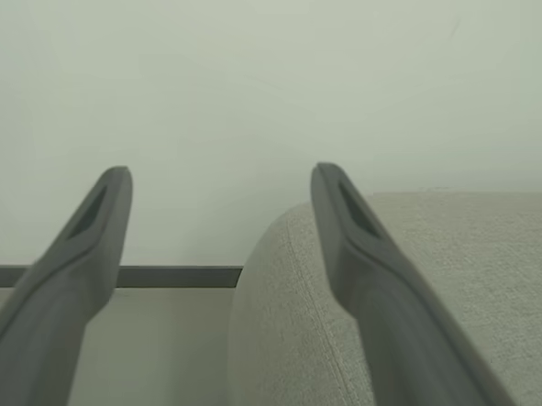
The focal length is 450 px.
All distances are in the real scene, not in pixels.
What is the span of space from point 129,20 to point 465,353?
591 millimetres

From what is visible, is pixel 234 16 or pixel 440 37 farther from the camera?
pixel 440 37

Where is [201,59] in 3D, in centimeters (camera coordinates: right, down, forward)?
(-9.3, -19.7, 60.1)

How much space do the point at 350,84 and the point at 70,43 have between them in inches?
15.38

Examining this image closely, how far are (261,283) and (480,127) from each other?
488 millimetres

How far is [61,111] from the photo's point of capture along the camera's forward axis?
1.965 feet

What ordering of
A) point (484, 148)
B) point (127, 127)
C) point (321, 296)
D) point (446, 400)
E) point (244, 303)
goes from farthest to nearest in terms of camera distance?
point (484, 148) → point (127, 127) → point (244, 303) → point (321, 296) → point (446, 400)

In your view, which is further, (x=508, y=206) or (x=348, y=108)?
(x=348, y=108)

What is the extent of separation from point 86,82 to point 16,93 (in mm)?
101

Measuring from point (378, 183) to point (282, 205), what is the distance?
6.05 inches

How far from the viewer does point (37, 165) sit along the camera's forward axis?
0.630 m

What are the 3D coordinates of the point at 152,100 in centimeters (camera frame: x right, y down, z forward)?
(-16.5, -14.6, 61.6)

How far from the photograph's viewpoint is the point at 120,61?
58.2 cm

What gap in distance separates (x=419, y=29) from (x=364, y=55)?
7.8cm

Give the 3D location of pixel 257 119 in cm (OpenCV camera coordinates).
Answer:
(-1.9, -12.3, 65.9)

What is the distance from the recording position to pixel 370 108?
681 mm

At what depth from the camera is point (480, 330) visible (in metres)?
0.304

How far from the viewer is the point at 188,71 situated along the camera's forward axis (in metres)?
0.606

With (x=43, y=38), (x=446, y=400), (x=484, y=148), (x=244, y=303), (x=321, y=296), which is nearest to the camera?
(x=446, y=400)

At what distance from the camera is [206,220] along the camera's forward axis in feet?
2.398

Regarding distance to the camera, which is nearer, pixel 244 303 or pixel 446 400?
pixel 446 400

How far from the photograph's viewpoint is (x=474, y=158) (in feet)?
2.481

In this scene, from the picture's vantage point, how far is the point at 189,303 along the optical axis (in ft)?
2.505
